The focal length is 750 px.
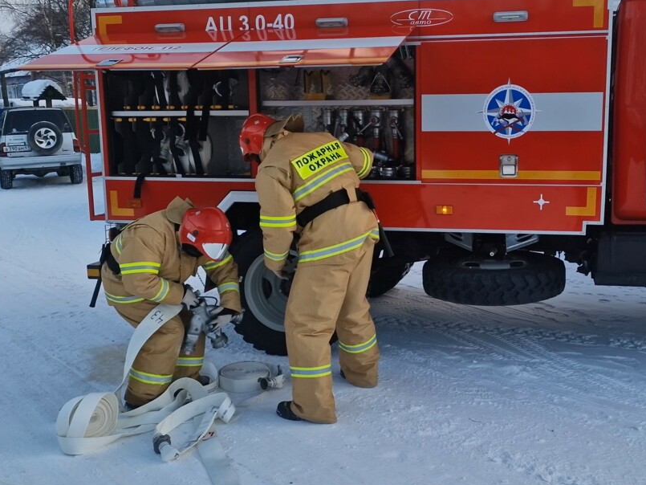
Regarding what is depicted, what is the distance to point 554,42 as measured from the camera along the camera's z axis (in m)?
4.56

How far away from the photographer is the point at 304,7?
5.05 m

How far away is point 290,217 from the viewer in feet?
13.8

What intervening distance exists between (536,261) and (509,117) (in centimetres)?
107

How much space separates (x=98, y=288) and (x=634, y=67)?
3.85 meters

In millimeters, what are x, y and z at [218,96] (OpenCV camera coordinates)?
(-748, -1052, 5476)

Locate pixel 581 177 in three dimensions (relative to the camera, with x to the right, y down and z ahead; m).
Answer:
(1.64, -0.41, 4.63)

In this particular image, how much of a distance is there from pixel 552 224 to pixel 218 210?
2107 mm

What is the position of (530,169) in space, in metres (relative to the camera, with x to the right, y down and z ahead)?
(1.33, -0.47, 4.71)

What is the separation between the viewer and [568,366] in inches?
192

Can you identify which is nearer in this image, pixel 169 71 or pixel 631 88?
pixel 631 88

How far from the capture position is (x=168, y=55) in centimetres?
510

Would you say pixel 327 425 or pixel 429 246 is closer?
pixel 327 425

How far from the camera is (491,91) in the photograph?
4707mm

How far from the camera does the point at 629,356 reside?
199 inches

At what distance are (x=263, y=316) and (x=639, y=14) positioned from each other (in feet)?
10.6

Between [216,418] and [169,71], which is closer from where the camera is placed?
[216,418]

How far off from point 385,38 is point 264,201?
54.3 inches

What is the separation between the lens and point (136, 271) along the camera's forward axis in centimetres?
419

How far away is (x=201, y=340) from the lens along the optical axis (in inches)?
183

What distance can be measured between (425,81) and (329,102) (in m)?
0.75
